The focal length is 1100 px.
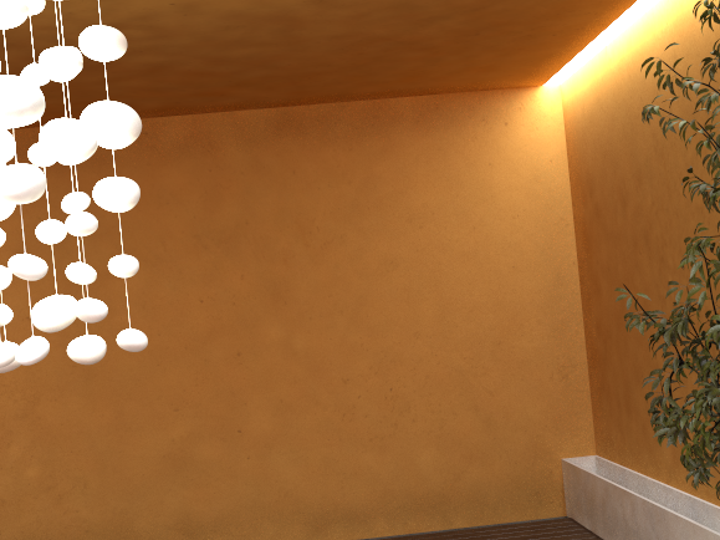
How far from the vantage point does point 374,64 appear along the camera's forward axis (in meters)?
6.57

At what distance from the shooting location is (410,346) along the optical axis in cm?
759

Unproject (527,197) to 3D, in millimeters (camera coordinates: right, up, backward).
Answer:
(1169, 505, -7700)

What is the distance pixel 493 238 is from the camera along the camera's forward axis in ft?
25.2

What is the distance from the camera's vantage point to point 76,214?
2.67 m

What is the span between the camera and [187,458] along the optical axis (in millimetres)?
7445

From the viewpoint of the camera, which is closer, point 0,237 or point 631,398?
point 0,237

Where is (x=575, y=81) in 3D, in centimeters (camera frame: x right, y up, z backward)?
(143, 125, -739)

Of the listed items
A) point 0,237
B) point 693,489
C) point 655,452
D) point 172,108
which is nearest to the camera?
point 0,237

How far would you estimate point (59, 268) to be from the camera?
7.44 m

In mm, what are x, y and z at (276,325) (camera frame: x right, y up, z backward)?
(-570, -379, -7531)

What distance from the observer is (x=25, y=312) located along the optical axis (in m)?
7.41

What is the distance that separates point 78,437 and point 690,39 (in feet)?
15.1

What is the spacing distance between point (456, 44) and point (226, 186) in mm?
2059

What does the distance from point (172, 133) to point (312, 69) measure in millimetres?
1436

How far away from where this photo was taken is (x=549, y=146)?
773cm

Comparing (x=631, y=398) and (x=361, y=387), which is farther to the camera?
(x=361, y=387)

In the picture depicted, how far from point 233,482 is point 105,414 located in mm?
976

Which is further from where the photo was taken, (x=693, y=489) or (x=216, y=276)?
(x=216, y=276)

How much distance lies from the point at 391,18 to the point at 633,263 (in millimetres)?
2114

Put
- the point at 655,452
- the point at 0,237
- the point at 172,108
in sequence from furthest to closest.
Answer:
the point at 172,108 → the point at 655,452 → the point at 0,237

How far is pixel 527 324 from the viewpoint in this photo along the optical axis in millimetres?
7656

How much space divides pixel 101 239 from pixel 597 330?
3394mm
